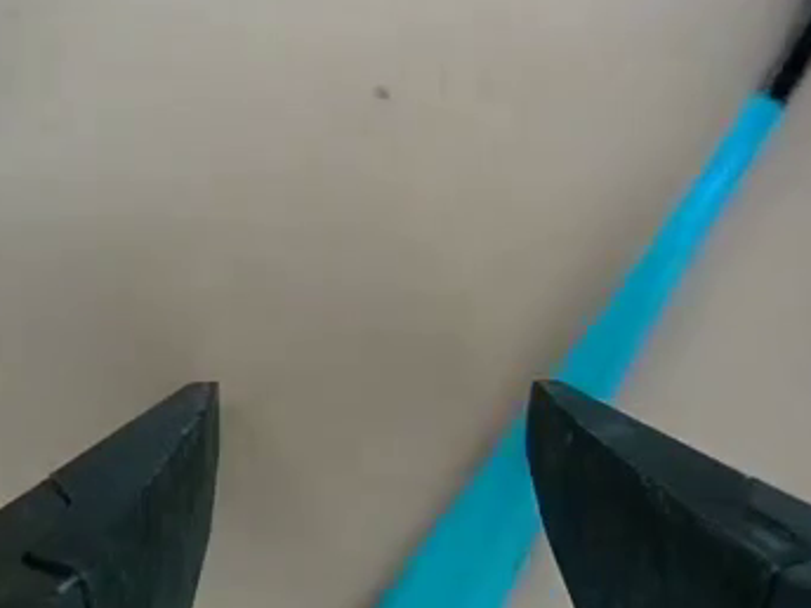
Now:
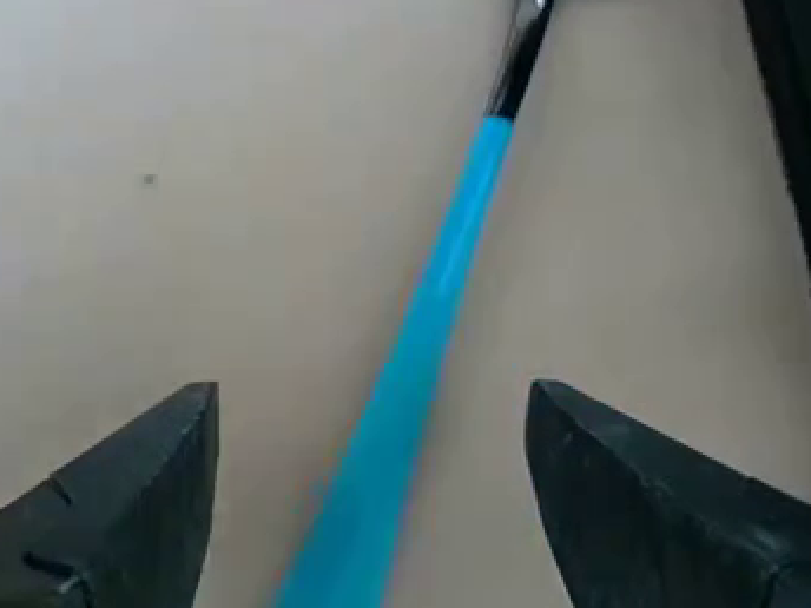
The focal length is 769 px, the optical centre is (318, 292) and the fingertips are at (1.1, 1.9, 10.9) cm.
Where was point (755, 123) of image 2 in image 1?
out of view
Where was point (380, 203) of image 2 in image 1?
[624, 167]
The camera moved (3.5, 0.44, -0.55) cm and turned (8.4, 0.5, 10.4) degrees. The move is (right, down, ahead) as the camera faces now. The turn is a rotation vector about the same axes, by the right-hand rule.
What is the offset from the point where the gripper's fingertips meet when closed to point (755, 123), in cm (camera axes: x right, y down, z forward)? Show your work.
Same point in image 1: out of view, so can't triangulate
Estimated depth ≈ 14.6 cm
Right of the camera = (x − centre x) × depth / focal length = (755 − 318) × 14.6 / 769 = 8.3 cm
Down from the camera = (y − centre y) × depth / focal length = (123 − 292) × 14.6 / 769 = -3.2 cm
From the fingertips = (right, down, depth) − fingertips = (8.3, -3.2, 14.6) − (1.1, 1.9, 10.9) = (7.2, -5.1, 3.7) cm
Between the fingers? no
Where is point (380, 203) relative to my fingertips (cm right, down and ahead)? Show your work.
Same point in image 1: (624, 167)
Lens distortion: small
With the camera's turn undone = (624, 167) rotated by (-8.4, -0.5, -10.4) degrees = (594, 229)
Parallax in x = 594 − 380 = 214 px
Pixels from centre = 594 − 318 = 276 px
Depth = (focal length × move right − pixels from centre × move ahead) / parallax = (769 × 3.5 − 276 × (-0.55)) / 214 = (2691.5 − (-151.8)) / 214 = 2843.3 / 214 = 13.3 cm
Right of the camera = (x − centre x) × depth / focal length = (380 − 318) × 13.3 / 769 = 1.1 cm
Down from the camera = (y − centre y) × depth / focal length = (203 − 292) × 13.3 / 769 = -1.5 cm
From the fingertips = (right, down, depth) − fingertips = (1.1, -1.5, 13.3) − (1.1, 1.9, 10.9) = (0.0, -3.4, 2.4) cm
Between the fingers? no
